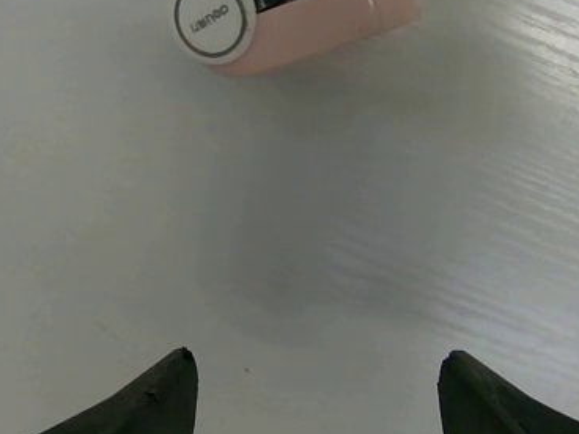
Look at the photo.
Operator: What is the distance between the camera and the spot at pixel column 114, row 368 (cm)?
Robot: 26.5 centimetres
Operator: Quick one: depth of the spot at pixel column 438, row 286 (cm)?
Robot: 21.7 centimetres
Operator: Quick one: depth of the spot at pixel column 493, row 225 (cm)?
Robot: 20.5 centimetres
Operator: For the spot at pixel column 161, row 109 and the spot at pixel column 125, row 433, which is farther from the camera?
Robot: the spot at pixel column 161, row 109
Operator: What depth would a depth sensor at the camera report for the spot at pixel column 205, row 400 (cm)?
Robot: 26.0 centimetres
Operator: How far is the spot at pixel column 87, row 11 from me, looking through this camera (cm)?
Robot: 21.5 centimetres
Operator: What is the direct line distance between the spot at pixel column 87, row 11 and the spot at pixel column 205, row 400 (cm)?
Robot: 15.5 centimetres
